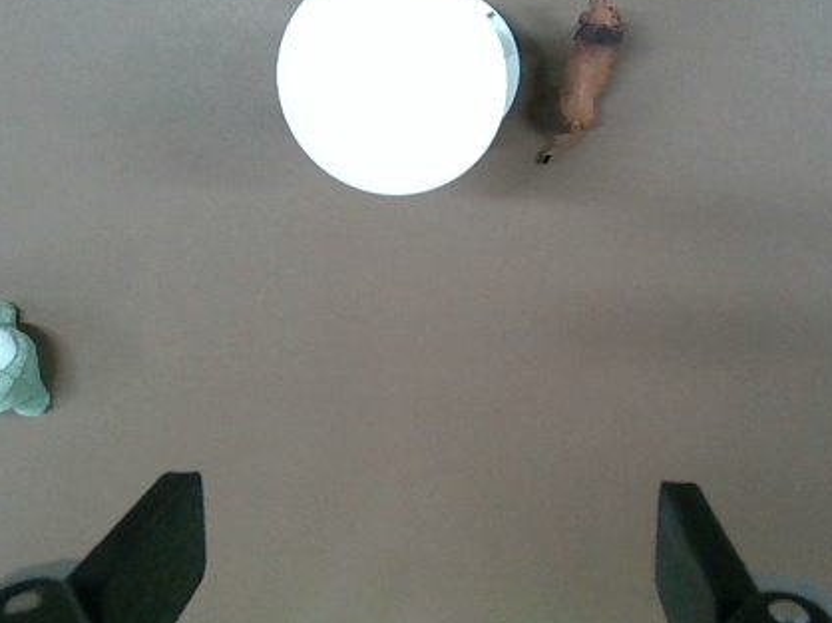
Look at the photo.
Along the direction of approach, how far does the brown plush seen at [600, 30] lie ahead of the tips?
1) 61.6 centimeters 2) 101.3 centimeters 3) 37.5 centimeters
3

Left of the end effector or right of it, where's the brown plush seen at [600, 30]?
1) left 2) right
2

